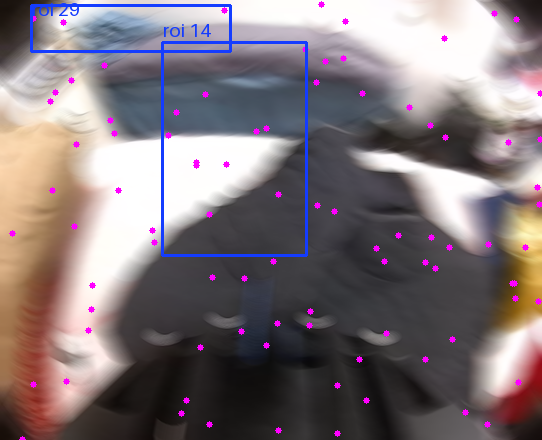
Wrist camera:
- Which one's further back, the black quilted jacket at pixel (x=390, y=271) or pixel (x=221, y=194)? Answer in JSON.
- {"estimate": "pixel (x=221, y=194)"}
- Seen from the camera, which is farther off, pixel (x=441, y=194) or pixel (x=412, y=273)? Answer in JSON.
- {"estimate": "pixel (x=441, y=194)"}
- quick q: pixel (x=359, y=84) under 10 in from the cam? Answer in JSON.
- {"estimate": false}
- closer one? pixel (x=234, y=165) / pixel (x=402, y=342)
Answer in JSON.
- {"estimate": "pixel (x=402, y=342)"}
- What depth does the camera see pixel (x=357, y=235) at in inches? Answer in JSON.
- {"estimate_in": 8.5}
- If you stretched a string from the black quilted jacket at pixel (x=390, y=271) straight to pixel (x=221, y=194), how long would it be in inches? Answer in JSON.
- {"estimate_in": 8.6}
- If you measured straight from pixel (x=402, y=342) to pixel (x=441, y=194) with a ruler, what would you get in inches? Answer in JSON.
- {"estimate_in": 13.3}
